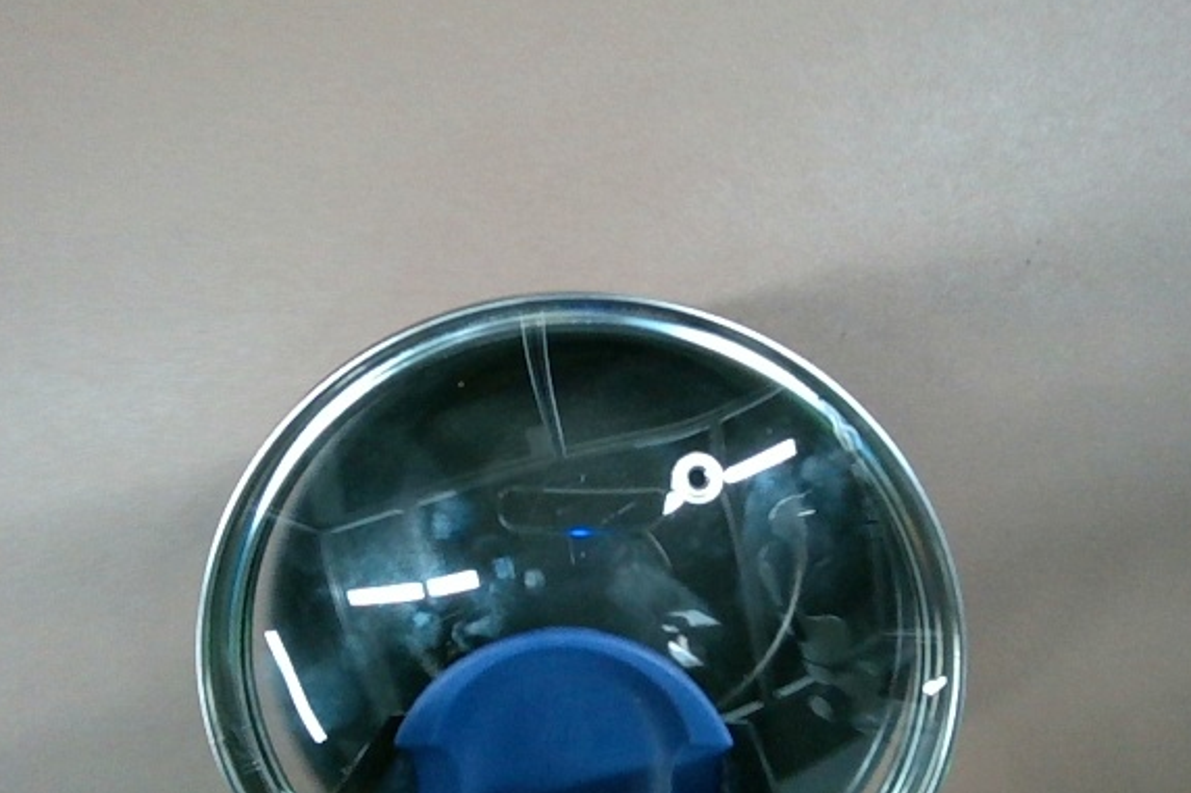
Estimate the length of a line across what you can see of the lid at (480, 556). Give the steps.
Actual size ≈ 16.2 cm
Endpoints: (217, 537), (956, 593)
Size in the image = √((956 - 217)² + (593 - 537)²) = 741 px
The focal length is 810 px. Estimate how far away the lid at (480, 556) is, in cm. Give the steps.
Depth = focal length × actual size / size in the image = 810 × 16.2 / 741 = 17.7 cm
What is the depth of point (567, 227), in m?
0.273
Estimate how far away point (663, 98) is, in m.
0.265
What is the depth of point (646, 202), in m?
0.271
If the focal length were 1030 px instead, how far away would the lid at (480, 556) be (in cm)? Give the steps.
Depth = focal length × actual size / size in the image = 1030 × 16.2 / 741 = 22.5 cm
